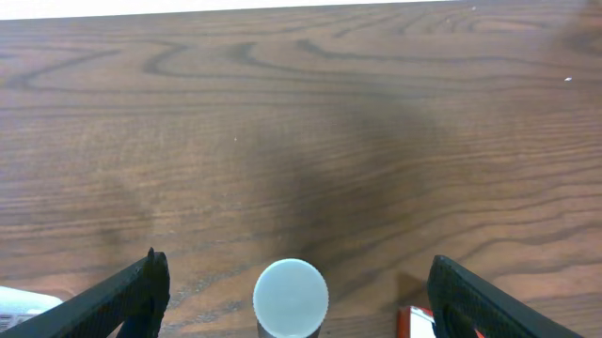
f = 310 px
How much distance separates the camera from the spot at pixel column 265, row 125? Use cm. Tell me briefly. Somewhere near 29.1cm.
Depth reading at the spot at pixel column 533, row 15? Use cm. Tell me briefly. 37.3cm.
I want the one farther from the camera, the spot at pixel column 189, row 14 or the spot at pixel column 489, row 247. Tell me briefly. The spot at pixel column 189, row 14 is further.
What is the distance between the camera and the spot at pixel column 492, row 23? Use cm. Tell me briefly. Roughly 36.6cm from the viewpoint.
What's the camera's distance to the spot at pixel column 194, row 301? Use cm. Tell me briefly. Close to 21.7cm.
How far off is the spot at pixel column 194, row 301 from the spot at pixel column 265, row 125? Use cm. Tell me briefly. Around 16.1cm, point to point.
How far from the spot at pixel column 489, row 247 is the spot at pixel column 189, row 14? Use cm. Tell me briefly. About 39.4cm apart.
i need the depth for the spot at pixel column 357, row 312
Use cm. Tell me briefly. Its depth is about 21.5cm.
